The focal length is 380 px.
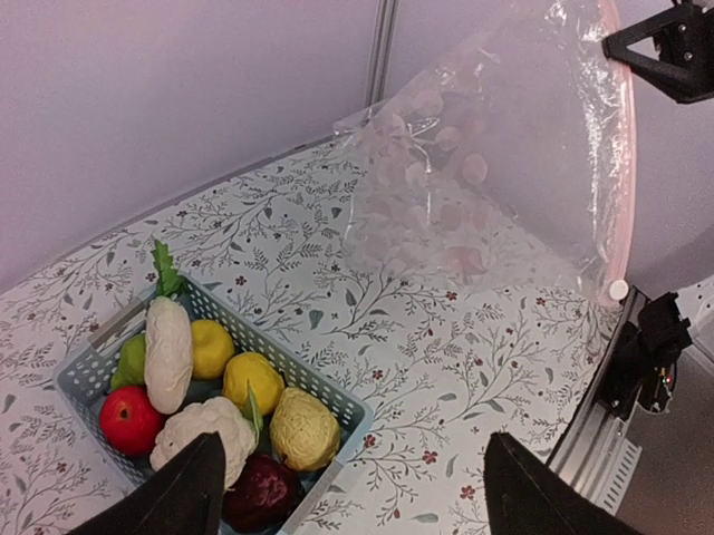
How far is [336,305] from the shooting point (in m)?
0.53

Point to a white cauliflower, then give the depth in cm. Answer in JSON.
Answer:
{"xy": [199, 417], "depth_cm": 30.9}

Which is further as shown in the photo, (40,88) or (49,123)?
(49,123)

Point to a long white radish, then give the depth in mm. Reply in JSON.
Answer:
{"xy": [169, 351], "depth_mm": 339}

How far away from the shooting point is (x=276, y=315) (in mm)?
505

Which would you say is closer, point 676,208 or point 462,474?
point 462,474

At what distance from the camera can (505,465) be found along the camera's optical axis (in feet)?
0.26

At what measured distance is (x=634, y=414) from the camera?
0.44 m

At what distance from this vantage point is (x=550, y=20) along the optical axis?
21.2 cm

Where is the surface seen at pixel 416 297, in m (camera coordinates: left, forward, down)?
(-0.094, 0.556, 0.051)

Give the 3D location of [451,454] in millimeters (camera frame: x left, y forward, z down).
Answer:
(-115, 399, 225)

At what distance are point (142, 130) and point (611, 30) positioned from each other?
0.63 meters

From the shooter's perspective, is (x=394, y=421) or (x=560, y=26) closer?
(x=560, y=26)

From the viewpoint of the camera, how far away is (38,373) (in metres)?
0.38

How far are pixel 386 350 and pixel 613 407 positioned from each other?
13.88 inches

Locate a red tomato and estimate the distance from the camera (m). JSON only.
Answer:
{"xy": [129, 418], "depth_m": 0.314}

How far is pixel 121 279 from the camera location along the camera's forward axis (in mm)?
509

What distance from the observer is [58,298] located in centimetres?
46.7

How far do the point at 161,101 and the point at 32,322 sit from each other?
40.4cm

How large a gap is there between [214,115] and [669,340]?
80.6 cm
